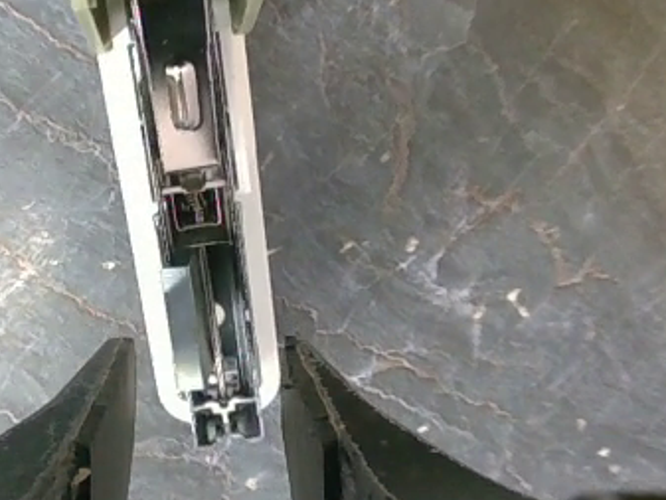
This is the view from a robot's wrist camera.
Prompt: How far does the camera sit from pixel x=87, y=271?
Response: 0.174 meters

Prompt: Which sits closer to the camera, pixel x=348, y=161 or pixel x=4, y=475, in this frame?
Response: pixel x=4, y=475

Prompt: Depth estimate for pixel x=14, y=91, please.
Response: 0.156 meters

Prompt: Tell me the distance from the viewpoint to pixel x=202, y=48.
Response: 0.126 meters

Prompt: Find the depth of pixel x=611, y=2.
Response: 0.182 meters

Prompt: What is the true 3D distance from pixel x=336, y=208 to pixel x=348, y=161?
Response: 0.011 meters

